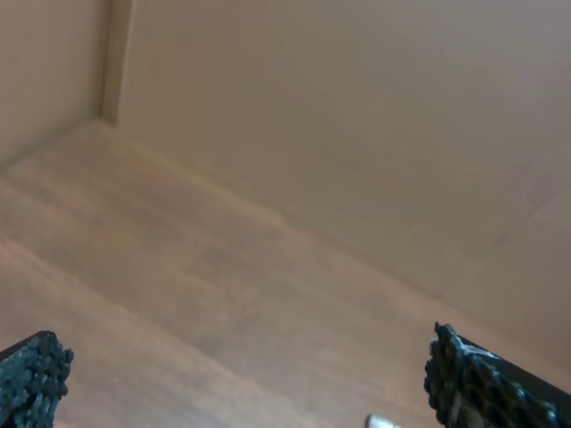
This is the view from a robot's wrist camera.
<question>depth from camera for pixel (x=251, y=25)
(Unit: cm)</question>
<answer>~66.0 cm</answer>
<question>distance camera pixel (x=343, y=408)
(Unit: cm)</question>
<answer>~60.0 cm</answer>
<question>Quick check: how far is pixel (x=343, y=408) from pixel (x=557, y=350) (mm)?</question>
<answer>~535 mm</answer>
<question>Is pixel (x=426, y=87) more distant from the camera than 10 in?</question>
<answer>Yes</answer>
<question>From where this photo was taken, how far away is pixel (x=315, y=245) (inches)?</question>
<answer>~33.0 in</answer>
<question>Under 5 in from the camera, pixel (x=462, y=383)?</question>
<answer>Yes</answer>
